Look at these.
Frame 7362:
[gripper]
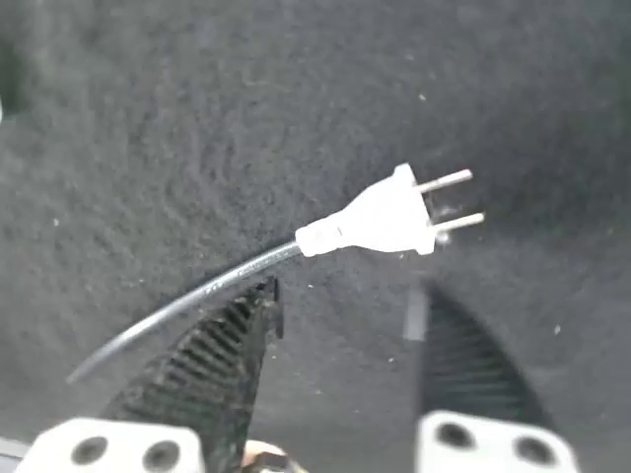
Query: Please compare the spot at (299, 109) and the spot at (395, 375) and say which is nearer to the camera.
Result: spot at (299, 109)
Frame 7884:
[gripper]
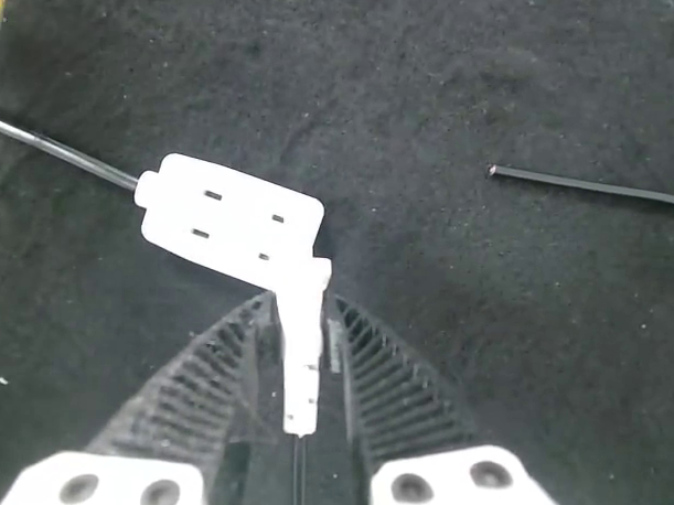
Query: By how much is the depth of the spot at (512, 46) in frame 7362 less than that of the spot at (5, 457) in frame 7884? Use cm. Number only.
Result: 6.1
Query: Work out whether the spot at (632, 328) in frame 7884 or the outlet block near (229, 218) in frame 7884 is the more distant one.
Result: spot at (632, 328) in frame 7884
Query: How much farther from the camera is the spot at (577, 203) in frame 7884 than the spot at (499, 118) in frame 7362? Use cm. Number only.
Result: 5.2
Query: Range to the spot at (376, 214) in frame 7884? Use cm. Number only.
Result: 16.5
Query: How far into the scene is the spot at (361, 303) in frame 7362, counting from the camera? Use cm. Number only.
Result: 15.3
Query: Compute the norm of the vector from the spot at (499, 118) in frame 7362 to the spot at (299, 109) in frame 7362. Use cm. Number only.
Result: 5.1
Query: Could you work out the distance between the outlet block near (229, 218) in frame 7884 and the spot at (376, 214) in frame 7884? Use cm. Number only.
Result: 4.9
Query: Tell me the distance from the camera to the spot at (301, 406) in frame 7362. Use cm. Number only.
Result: 19.1
